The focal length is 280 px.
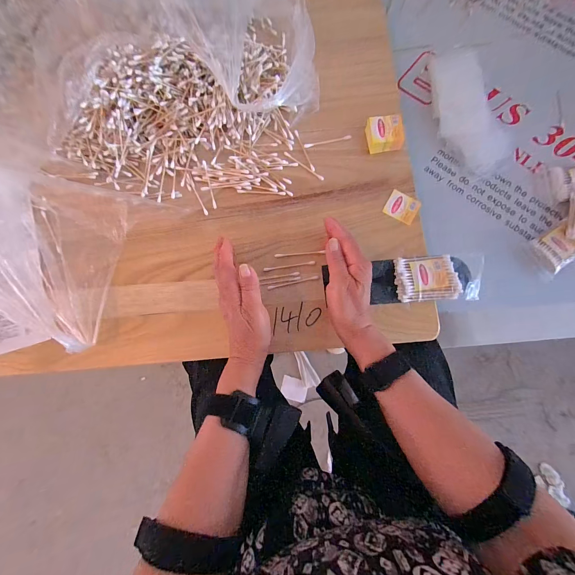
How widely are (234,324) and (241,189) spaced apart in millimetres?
210

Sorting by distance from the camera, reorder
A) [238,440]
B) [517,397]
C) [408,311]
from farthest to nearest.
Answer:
[517,397] → [408,311] → [238,440]

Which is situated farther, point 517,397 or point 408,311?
point 517,397

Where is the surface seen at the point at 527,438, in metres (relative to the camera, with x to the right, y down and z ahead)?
(0.698, 0.438, 0.825)

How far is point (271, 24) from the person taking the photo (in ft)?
1.488

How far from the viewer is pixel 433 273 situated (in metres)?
0.374

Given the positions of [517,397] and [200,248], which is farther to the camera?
[517,397]

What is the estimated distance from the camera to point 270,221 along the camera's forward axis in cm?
41.0

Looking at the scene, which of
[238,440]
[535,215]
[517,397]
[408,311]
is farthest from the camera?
[517,397]

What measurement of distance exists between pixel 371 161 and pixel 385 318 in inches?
9.04

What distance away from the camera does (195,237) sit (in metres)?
0.407

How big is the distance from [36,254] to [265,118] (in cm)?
38.4

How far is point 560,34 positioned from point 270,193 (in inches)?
23.08

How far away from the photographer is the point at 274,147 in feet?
1.379

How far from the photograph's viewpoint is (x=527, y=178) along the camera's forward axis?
0.454m

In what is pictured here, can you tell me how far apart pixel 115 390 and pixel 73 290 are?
64.4 centimetres

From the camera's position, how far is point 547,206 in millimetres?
446

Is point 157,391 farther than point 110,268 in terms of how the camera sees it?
Yes

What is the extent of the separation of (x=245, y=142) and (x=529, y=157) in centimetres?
45.9

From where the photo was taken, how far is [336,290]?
1.043 feet

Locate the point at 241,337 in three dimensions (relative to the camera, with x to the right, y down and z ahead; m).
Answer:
(-0.050, 0.054, 0.307)

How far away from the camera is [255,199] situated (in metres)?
0.413

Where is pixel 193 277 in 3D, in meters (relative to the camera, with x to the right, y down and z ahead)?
(-0.134, -0.014, 0.403)
